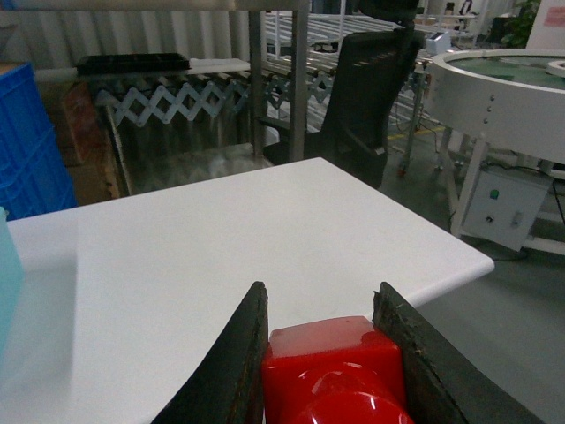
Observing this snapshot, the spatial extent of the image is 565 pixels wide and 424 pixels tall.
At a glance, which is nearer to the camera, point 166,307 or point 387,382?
point 387,382

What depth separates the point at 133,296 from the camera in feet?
1.57

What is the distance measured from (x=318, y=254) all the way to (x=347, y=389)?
1.682ft

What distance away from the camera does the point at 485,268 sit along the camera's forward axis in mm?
565

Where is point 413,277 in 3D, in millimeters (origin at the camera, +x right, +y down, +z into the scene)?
(191, 88, 537)

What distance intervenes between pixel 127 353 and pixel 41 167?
1.874ft

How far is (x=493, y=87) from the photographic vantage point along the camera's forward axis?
4.333 ft

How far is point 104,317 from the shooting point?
17.57 inches

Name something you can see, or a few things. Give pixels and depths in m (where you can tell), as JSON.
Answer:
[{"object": "round white machine", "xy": [503, 88]}, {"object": "shelf", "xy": [299, 79], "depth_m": 1.054}, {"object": "glossy red block", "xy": [331, 362], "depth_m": 0.074}, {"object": "black office chair", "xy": [362, 88]}]

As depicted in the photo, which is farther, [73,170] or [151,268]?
[73,170]

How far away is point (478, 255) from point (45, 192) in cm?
86.5

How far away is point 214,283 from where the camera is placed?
509mm

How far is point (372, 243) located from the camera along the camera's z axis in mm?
612

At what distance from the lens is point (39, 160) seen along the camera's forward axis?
760 millimetres

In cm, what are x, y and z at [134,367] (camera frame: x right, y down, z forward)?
(-16.8, 16.2, 38.8)

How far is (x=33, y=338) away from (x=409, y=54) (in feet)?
4.27

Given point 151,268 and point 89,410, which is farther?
point 151,268

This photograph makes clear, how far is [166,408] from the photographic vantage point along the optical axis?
6.2 cm
